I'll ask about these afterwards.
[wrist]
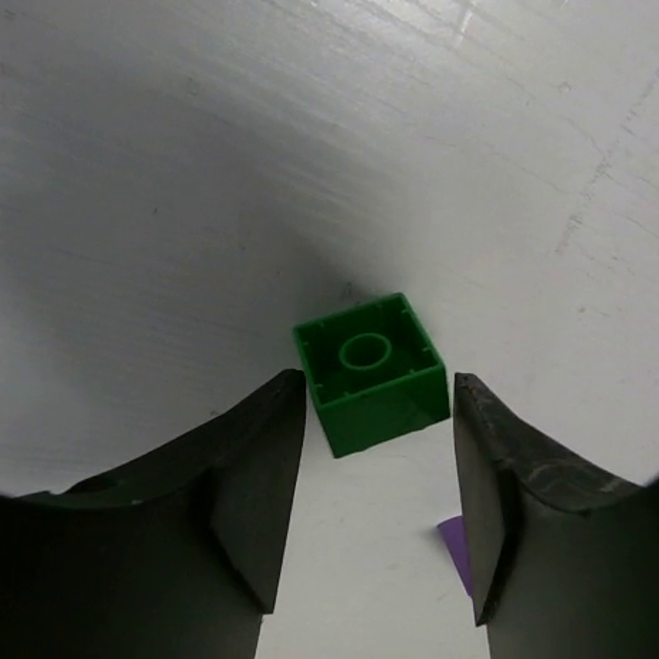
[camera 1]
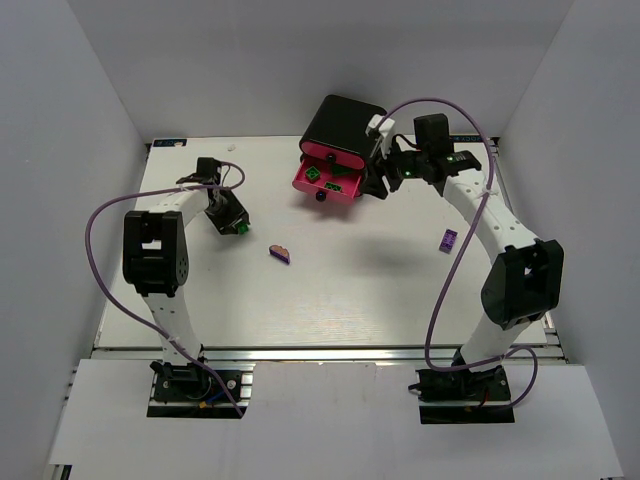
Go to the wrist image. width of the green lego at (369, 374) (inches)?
Close to 1.2 inches.
